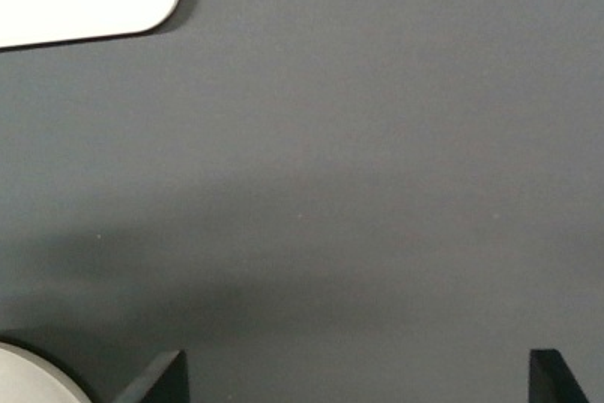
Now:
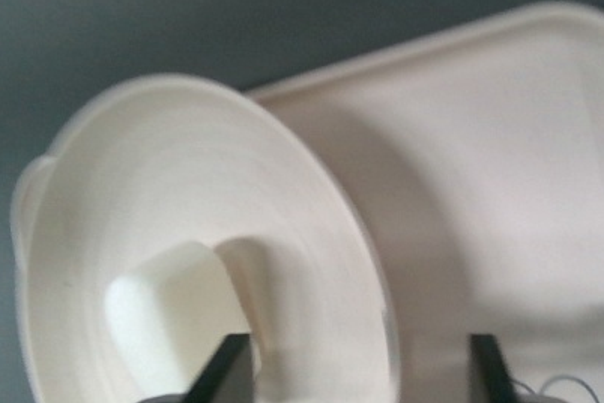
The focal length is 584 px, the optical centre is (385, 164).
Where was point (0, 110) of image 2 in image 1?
out of view
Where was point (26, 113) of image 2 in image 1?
out of view
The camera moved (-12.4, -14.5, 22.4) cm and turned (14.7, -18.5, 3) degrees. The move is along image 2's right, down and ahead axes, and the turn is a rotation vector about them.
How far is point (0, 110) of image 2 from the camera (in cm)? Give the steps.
Same point in image 1: out of view, so can't triangulate
Depth by eye ≈ 31.8 cm
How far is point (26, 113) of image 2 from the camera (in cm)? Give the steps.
Same point in image 1: out of view, so can't triangulate
Depth by eye ≈ 31.0 cm
